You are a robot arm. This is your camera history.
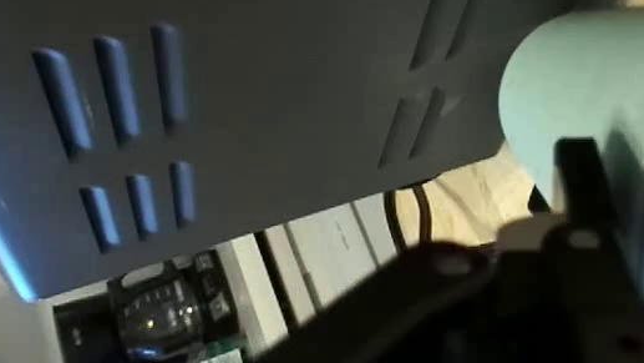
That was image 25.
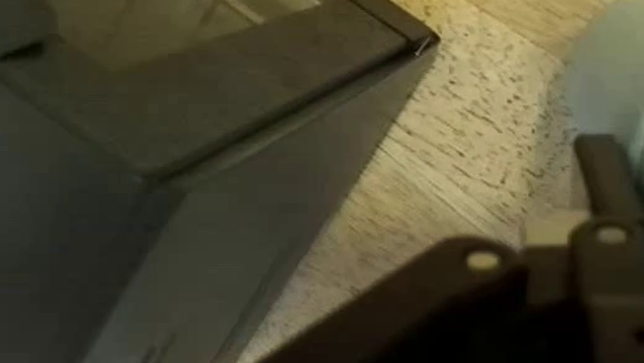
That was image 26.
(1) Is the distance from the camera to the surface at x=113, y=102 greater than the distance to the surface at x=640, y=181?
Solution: yes
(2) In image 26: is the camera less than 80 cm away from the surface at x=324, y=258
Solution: yes
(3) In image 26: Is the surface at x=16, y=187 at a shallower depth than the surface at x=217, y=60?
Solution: yes
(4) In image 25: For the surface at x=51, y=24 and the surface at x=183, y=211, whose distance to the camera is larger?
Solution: The surface at x=183, y=211, it's more distant.
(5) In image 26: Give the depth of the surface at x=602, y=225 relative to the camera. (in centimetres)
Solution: Somewhere near 12.7 cm.
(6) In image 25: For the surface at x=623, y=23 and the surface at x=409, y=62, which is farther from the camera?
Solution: The surface at x=409, y=62 is more distant.
